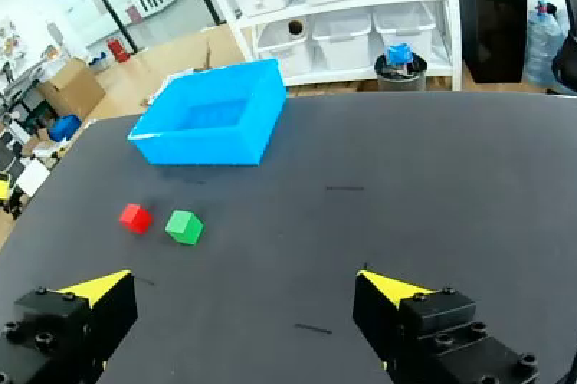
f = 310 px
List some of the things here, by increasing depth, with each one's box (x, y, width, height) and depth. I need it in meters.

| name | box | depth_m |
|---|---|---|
| green cube | [165, 210, 38, 36] | 0.350 |
| red cube | [119, 204, 34, 30] | 0.401 |
| blue plastic bin | [128, 59, 158, 106] | 0.527 |
| white plastic storage box | [374, 3, 62, 59] | 1.256 |
| white metal shelf | [283, 33, 170, 53] | 1.285 |
| white plastic storage box | [312, 9, 61, 61] | 1.355 |
| white plastic storage box | [258, 20, 56, 59] | 1.534 |
| cardboard box | [37, 58, 68, 63] | 2.973 |

